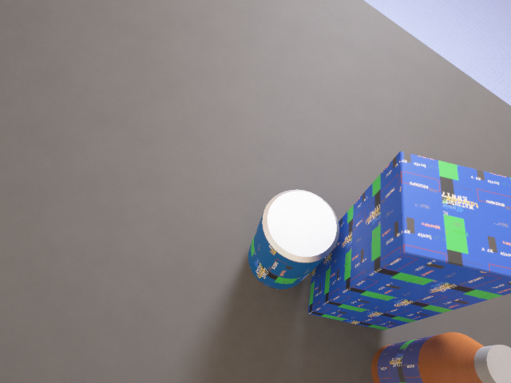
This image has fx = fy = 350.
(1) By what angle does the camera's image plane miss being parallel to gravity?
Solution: 60 deg
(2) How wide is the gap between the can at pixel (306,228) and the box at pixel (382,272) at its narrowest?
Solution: 5 mm
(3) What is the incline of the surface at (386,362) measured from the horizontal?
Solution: 90 deg
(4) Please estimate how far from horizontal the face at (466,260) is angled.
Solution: 0 deg
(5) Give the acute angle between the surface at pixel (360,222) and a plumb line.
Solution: 0 deg
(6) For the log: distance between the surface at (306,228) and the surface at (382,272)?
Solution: 92 mm
